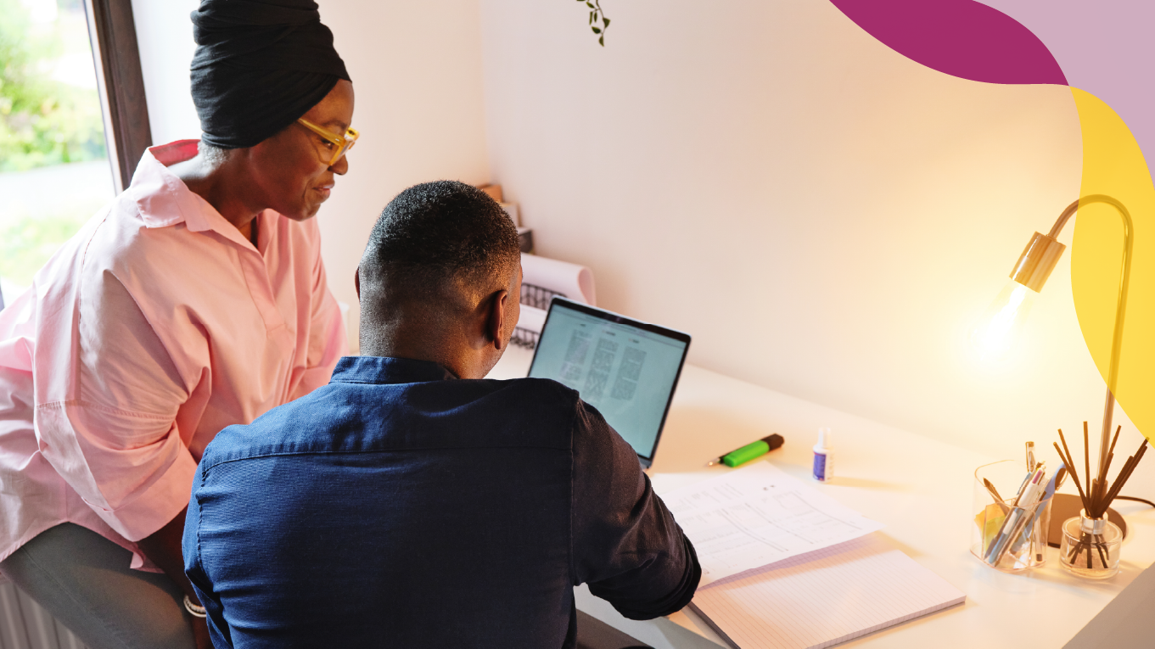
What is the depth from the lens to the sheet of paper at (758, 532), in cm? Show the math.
Opposite edges: (697, 586), (883, 525)
Physical size parallel to the image plane ≈ 29.8 cm
Size in the image = sqrt((883 - 697)^2 + (586 - 525)^2) = 196 px
Focal length ≈ 820 px
Distance = focal length * physical size / size in the image = 820 * 29.8 / 196 = 124.7 cm
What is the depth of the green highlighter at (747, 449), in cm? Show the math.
Opposite edges: (709, 466), (780, 435)
Physical size parallel to the image plane ≈ 13.7 cm
Size in the image = sqrt((780 - 709)^2 + (466 - 435)^2) = 77 px
Distance = focal length * physical size / size in the image = 820 * 13.7 / 77 = 145.9 cm
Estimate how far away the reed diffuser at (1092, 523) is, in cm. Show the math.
Opposite edges: (1121, 427), (1084, 577)
Physical size parallel to the image plane ≈ 21.6 cm
Size in the image = sqrt((1121 - 1084)^2 + (577 - 427)^2) = 154 px
Distance = focal length * physical size / size in the image = 820 * 21.6 / 154 = 115.0 cm
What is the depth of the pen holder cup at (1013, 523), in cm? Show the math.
Opposite edges: (1012, 461), (1012, 571)
Physical size parallel to the image plane ≈ 15.7 cm
Size in the image = 571 - 461 = 110 px
Distance = focal length * physical size / size in the image = 820 * 15.7 / 110 = 117.0 cm
